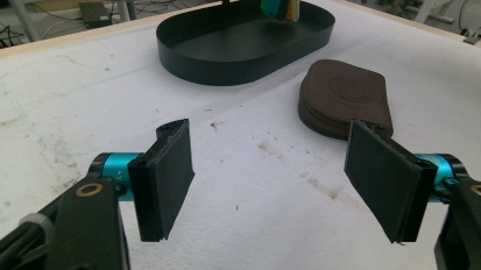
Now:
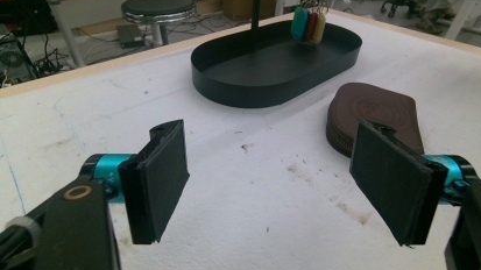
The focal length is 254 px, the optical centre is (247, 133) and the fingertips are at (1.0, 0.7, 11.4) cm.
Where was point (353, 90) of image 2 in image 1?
[325, 67]
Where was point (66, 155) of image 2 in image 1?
[12, 136]
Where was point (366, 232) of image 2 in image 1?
[336, 206]
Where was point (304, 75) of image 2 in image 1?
[278, 51]
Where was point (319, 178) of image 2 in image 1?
[291, 155]
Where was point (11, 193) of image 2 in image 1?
out of view
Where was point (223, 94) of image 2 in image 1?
[192, 71]
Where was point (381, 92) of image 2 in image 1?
[352, 69]
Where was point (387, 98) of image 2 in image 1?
[358, 75]
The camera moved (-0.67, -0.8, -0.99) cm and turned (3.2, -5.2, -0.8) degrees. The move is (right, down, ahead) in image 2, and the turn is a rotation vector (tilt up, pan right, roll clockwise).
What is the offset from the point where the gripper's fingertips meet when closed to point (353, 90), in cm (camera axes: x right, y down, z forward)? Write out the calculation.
Match in image 1: (325, 67)
Lens distortion: small, but the shift is too small to rely on once the turn is undone
Estimated depth ≈ 28.3 cm
Right of the camera = (x - centre x) · depth / focal length = (353 - 247) · 28.3 / 254 = 11.8 cm
Down from the camera = (y - centre y) · depth / focal length = (90 - 133) · 28.3 / 254 = -4.8 cm
Offset = (right, down, depth) - fingertips = (11.8, -4.8, 28.3) - (1.0, 0.7, 11.4) = (10.8, -5.5, 16.9) cm
Between the fingers? no
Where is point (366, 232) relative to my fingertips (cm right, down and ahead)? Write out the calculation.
Match in image 1: (336, 206)
Lens distortion: small
With the camera's turn undone = (336, 206) rotated by (-3.2, 5.2, 0.8) degrees = (364, 226)
Disparity in y = 226 - 232 = -6 px, too small to triangulate
Estimated depth ≈ 18.5 cm
Right of the camera = (x - centre x) · depth / focal length = (366 - 247) · 18.5 / 254 = 8.7 cm
Down from the camera = (y - centre y) · depth / focal length = (232 - 133) · 18.5 / 254 = 7.2 cm
Offset = (right, down, depth) - fingertips = (8.7, 7.2, 18.5) - (1.0, 0.7, 11.4) = (7.7, 6.5, 7.1) cm
Between the fingers? no
